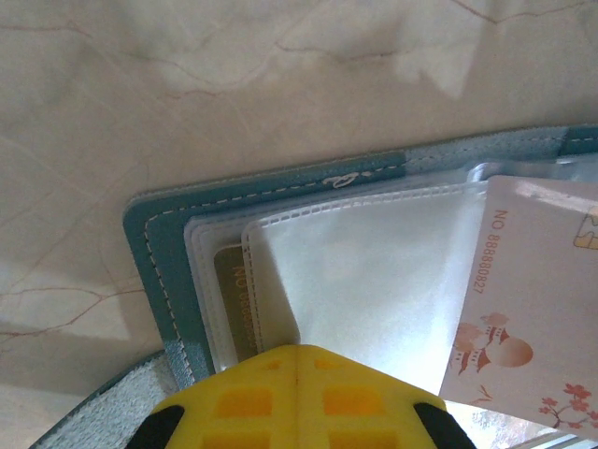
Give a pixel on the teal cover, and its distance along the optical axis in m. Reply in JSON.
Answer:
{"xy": [157, 257], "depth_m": 0.070}

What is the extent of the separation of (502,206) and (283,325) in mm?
59

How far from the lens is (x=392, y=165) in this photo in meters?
0.077

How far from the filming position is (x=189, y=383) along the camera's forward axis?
88 millimetres

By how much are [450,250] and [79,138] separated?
8.2 centimetres

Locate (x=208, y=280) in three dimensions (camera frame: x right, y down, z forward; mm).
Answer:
(-17, 11, 74)

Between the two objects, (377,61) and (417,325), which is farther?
(417,325)

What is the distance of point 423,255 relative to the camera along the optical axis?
8.8 cm

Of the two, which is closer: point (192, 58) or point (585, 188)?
point (192, 58)

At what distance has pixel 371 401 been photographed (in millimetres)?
68

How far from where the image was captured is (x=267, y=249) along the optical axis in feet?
0.242

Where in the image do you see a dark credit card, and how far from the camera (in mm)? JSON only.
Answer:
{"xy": [234, 299], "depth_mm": 78}

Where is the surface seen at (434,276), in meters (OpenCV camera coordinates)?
(0.035, 0.013, 0.092)

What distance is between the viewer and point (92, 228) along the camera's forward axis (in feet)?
0.224

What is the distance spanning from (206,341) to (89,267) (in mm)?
29

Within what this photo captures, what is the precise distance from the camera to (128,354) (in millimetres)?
86

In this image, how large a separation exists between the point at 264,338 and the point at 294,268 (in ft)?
0.064

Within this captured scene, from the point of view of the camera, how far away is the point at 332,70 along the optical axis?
0.220 ft
